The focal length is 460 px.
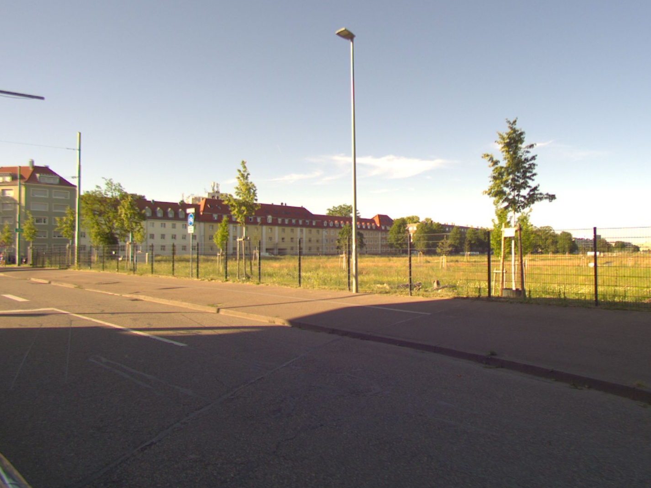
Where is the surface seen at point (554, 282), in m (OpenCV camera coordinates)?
(20.76, 3.38, 40.02)

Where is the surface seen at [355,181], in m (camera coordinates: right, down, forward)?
(0.99, -1.94, 14.55)

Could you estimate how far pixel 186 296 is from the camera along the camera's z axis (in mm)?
15822

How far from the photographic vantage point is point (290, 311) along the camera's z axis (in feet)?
38.5

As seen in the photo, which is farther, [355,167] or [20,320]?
[355,167]

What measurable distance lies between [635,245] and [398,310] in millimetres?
5264

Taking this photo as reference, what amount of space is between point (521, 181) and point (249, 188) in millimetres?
14084

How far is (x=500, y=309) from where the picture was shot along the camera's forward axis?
1034 cm

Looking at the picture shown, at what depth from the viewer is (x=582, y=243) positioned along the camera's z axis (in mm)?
9582

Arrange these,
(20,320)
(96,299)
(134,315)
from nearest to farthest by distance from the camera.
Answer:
(20,320) < (134,315) < (96,299)

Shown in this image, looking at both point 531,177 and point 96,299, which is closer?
point 531,177

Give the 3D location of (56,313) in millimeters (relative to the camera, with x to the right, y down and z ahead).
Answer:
(-6891, 1726, 12365)

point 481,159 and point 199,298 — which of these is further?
point 199,298

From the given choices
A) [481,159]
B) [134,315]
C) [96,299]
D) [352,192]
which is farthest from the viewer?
[96,299]

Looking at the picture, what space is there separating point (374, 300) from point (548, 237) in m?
5.05

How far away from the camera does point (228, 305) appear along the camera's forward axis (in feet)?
43.9

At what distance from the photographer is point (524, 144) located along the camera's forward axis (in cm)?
1232

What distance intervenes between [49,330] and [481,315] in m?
8.81

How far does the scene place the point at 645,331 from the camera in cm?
751

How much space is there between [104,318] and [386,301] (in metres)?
7.11

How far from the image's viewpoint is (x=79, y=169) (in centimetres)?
3624

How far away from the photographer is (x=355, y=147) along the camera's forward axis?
14653 millimetres

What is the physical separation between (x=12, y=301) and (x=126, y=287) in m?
5.75
